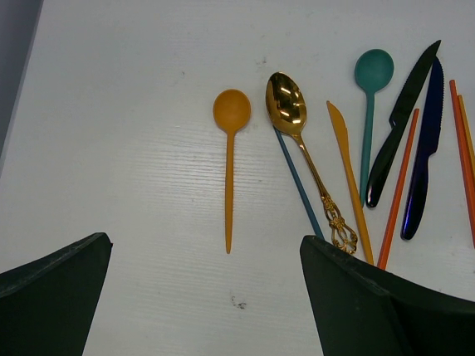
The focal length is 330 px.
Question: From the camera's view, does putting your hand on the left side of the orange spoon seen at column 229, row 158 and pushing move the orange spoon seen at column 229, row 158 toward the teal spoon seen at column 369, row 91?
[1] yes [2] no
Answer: [1] yes

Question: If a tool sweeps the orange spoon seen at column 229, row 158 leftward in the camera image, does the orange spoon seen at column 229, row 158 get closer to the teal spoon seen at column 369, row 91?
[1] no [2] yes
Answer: [1] no

